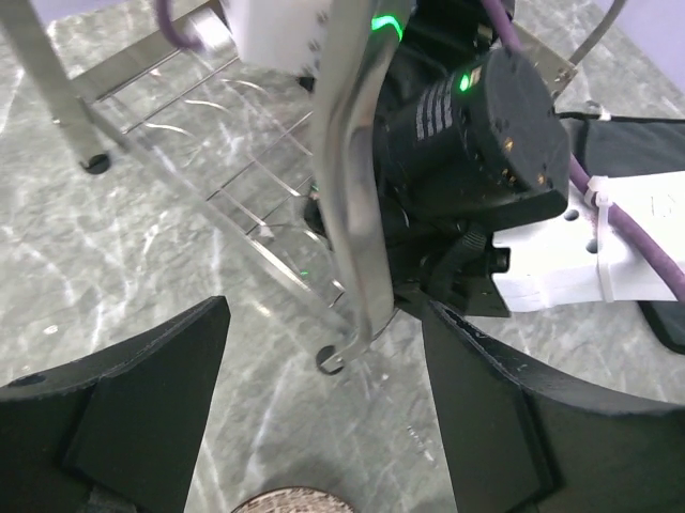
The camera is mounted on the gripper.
what is distance of the spot at pixel (558, 102) to the camera
Measure in mm.
Roughly 510 mm.
How far off is the spot at pixel (396, 220) from whoever took this picture (mm)?
Roughly 191 mm.
Range to the spot at pixel (395, 350) (mm)?
Roughly 356 mm.
Given the spot at pixel (143, 355) and the spot at pixel (209, 374), return the one closer to the camera.
The spot at pixel (143, 355).
Work out how far the spot at pixel (503, 202) is from the camera's viewpoint. Measure in mm.
Roughly 165 mm.
